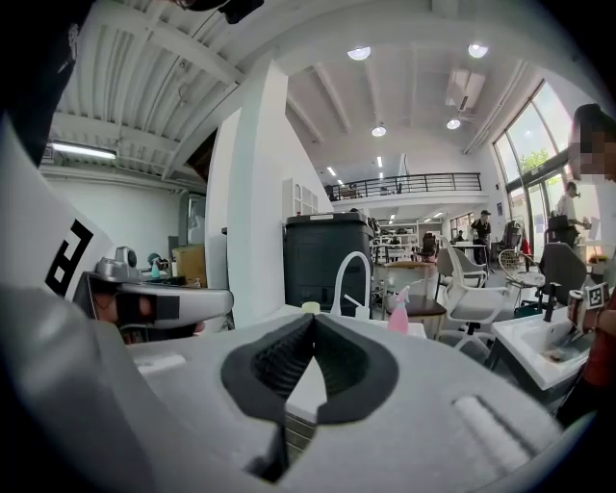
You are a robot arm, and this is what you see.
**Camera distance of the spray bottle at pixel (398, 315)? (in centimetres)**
47 centimetres

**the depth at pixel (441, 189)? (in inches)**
168 inches

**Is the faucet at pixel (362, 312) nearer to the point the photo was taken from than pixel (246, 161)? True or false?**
True

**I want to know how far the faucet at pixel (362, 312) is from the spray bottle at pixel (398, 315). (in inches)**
6 inches

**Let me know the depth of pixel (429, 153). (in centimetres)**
421 centimetres

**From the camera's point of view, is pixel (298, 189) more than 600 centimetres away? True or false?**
False

